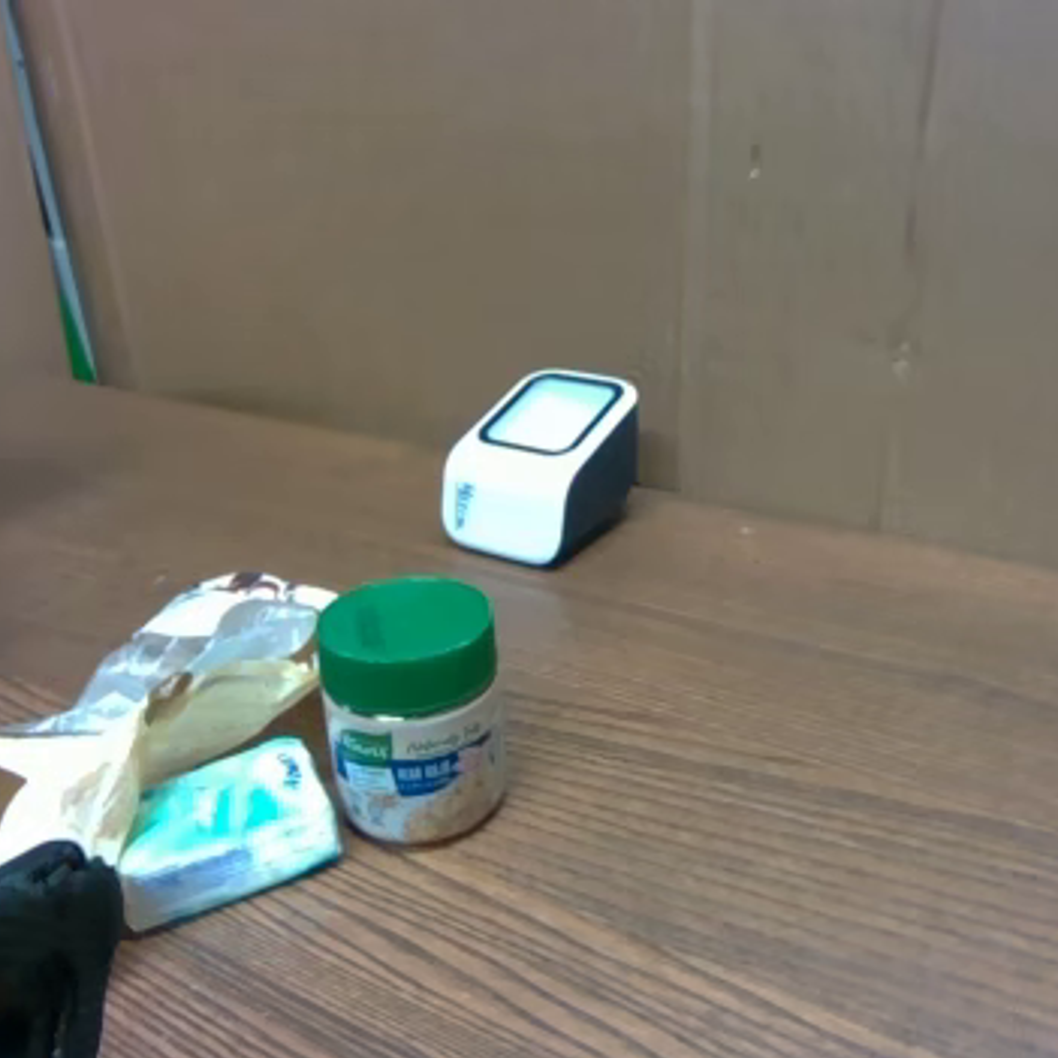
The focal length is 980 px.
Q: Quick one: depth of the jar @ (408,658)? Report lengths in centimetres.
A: 34.1 cm.
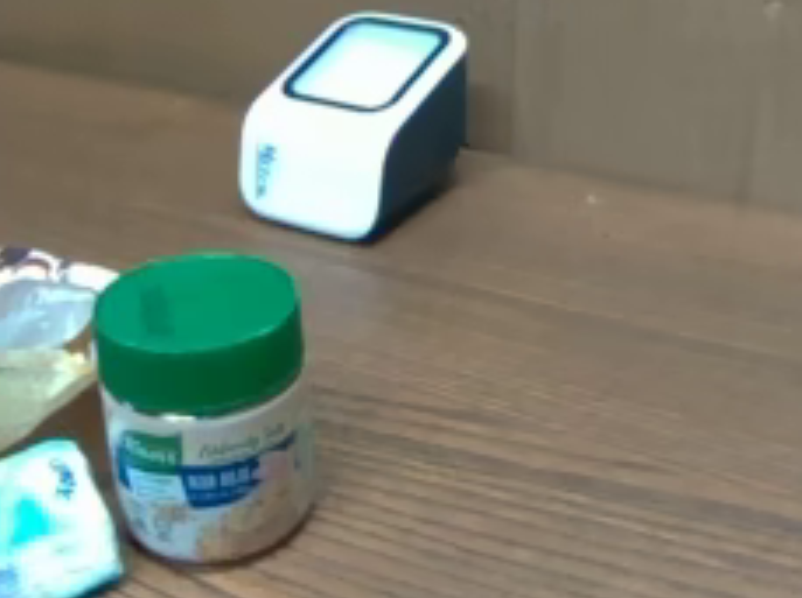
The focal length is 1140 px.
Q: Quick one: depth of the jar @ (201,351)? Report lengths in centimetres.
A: 34.1 cm.
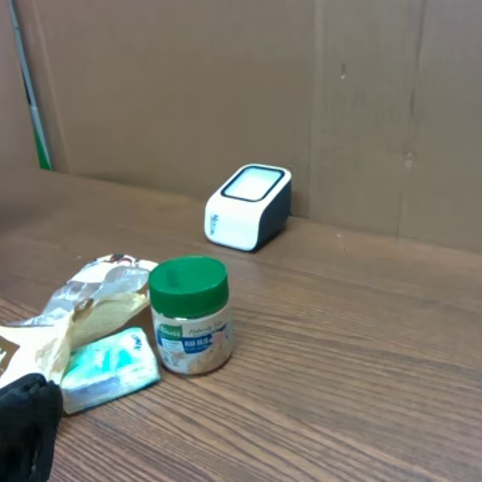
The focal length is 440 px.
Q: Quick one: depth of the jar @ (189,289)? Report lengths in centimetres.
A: 34.5 cm.
